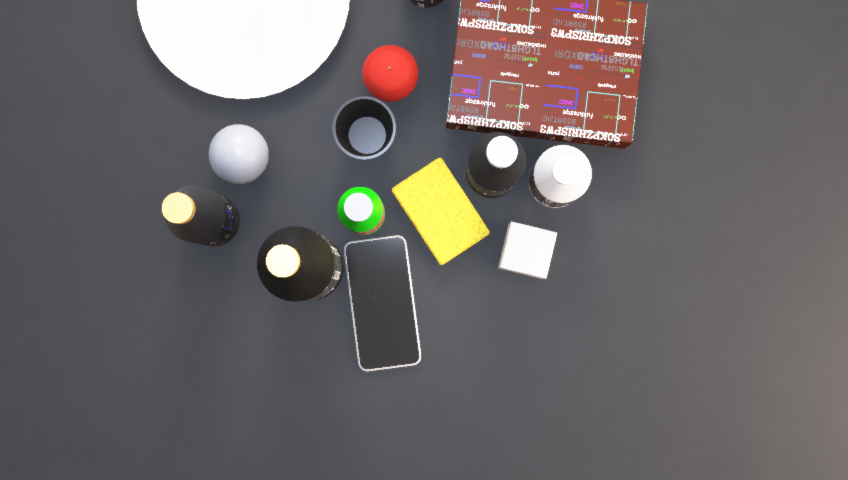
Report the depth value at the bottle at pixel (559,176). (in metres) 1.46
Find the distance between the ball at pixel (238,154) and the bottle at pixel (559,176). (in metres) 0.35
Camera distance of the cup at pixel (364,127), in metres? 1.60
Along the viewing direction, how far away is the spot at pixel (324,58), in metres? 1.58
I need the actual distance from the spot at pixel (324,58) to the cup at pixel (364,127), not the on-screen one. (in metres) 0.09
